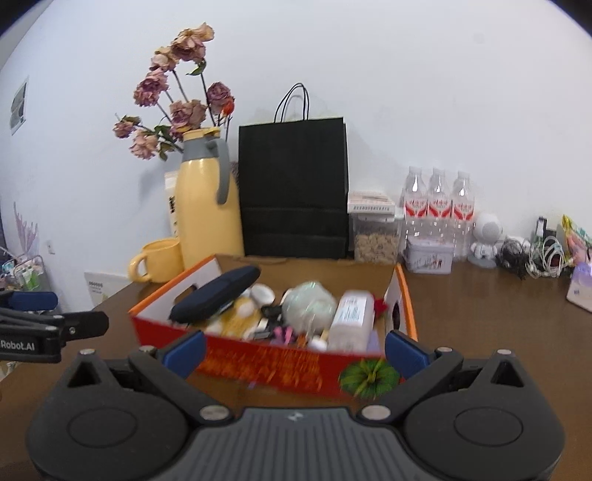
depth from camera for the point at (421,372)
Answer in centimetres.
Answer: Around 7.2 centimetres.
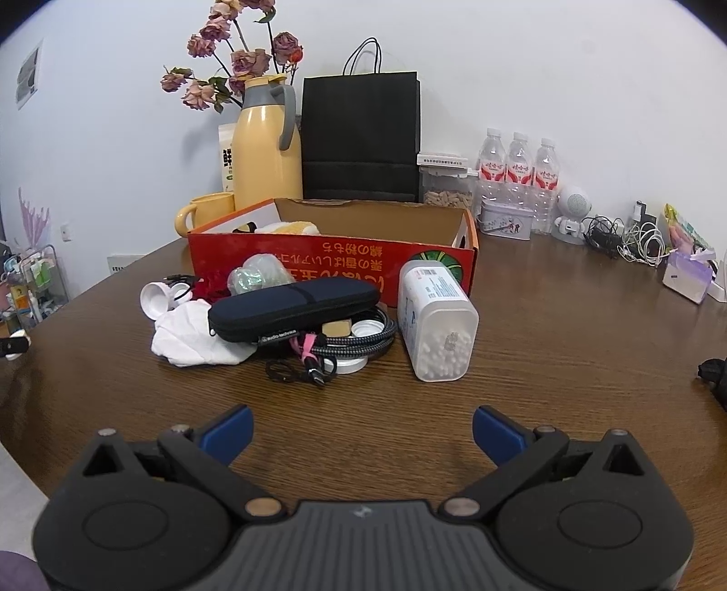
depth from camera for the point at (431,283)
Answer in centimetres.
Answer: Around 24.0 centimetres.
